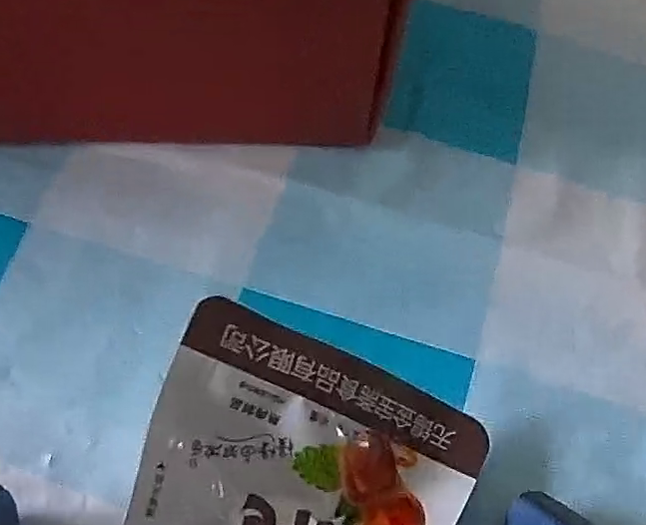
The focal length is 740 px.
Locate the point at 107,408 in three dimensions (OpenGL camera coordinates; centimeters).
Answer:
(-4.6, -3.1, -15.3)

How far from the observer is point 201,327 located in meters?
0.14

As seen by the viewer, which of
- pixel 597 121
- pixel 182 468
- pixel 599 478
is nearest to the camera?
pixel 182 468

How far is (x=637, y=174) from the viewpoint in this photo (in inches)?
7.60

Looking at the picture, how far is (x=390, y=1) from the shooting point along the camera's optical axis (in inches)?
5.80

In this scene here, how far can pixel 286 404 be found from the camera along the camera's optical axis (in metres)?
0.14

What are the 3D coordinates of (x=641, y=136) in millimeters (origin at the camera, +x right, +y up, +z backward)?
(92, 37, -200)

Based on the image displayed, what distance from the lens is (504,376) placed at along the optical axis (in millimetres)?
163

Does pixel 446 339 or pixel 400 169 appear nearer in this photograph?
pixel 446 339

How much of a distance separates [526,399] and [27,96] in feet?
0.45

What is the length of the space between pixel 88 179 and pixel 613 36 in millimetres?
166

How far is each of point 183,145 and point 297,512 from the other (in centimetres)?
9.7

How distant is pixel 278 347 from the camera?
0.457ft

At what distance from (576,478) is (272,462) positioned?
69 millimetres

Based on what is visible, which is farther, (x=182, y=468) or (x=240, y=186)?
(x=240, y=186)

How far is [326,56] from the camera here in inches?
6.23

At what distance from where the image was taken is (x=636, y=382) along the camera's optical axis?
6.49 inches

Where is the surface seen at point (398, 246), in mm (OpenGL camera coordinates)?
(18, 4, -176)

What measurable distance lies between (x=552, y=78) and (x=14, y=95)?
0.15 meters

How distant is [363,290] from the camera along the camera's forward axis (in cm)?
17.0

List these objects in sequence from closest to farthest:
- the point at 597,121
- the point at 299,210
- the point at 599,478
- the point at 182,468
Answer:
the point at 182,468 < the point at 599,478 < the point at 299,210 < the point at 597,121
